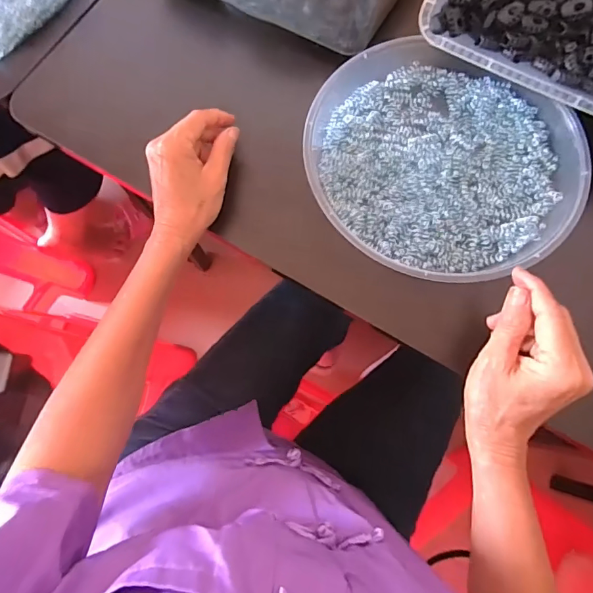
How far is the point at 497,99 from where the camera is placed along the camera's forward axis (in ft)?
1.365

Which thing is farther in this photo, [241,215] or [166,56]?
[166,56]

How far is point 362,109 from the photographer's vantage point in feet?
1.378

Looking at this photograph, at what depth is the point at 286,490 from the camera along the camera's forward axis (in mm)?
377

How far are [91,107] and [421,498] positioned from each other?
0.616 m

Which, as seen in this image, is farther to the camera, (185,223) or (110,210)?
(110,210)

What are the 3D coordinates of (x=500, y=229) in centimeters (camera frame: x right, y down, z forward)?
(17.4, -6.1, 38.9)

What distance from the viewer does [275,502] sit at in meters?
0.362

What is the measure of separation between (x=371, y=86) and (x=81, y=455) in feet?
1.308

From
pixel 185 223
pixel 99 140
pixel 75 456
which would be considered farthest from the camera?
pixel 99 140

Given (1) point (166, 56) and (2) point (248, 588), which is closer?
(2) point (248, 588)

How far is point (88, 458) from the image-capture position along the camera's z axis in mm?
324

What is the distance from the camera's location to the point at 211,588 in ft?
0.725

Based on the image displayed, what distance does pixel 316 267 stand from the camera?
16.02 inches

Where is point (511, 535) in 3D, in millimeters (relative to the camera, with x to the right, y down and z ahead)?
(148, 161, 339)

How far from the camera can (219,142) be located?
0.378 meters

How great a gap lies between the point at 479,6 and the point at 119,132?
431 millimetres

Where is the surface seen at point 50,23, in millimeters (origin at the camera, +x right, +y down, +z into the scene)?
(-277, -307, 465)

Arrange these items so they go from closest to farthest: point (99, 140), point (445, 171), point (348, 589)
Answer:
point (348, 589)
point (445, 171)
point (99, 140)

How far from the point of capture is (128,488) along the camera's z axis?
41.2 cm

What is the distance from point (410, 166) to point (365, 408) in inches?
13.15

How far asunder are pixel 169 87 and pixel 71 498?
494 millimetres

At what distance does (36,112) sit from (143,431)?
360mm
